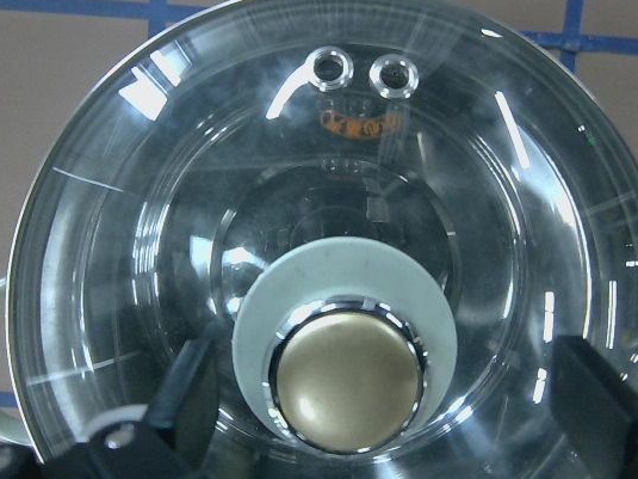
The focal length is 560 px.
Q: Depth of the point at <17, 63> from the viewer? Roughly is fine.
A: around 32 cm
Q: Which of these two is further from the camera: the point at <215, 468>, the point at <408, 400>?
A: the point at <215, 468>
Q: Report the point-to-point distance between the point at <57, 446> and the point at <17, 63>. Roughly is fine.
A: around 23 cm
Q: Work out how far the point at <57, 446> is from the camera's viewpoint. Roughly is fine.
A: around 20 cm
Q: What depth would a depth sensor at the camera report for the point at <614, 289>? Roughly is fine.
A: around 20 cm
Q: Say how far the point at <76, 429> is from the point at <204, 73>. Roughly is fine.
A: around 13 cm
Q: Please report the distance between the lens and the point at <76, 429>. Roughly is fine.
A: around 20 cm
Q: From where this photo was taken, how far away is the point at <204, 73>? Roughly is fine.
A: around 19 cm
